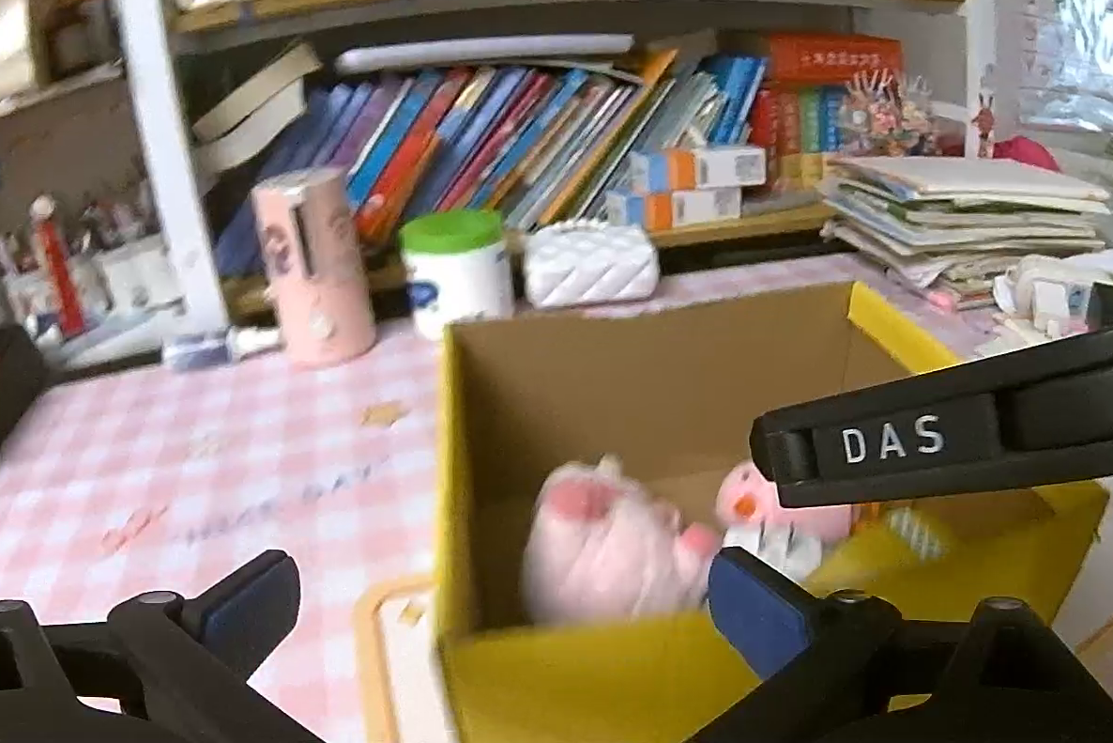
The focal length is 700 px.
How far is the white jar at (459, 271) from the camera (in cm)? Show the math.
Actual size ≈ 8.8 cm
Edge pixels: (409, 281), (508, 263)
Size in the image = √((508 − 409)² + (281 − 263)²) = 101 px
Distance = focal length × actual size ÷ size in the image = 700 × 8.8 ÷ 101 = 61.0 cm
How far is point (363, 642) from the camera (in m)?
0.328
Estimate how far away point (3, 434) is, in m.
0.547
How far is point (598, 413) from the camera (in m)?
0.389
